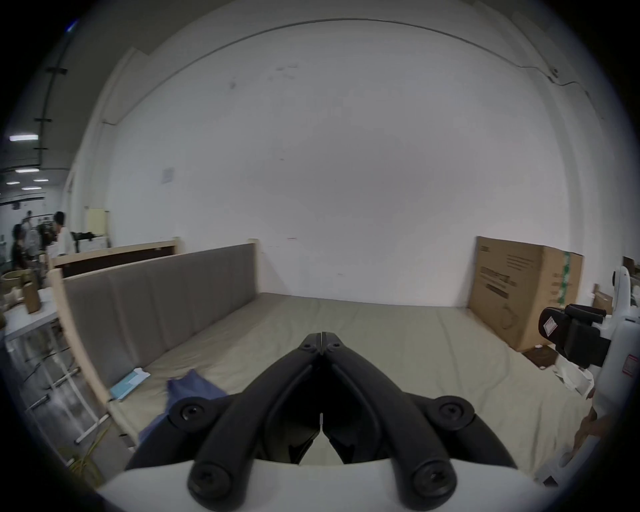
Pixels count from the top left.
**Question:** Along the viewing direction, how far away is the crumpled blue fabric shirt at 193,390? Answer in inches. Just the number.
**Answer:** 15.0

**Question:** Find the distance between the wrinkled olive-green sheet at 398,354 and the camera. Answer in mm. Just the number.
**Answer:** 632

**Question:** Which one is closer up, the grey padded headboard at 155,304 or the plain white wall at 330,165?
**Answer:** grey padded headboard

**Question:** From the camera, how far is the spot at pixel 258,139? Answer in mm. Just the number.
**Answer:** 1169

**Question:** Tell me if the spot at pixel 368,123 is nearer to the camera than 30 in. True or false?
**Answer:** False

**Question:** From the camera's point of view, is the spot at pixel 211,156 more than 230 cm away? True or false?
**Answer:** False

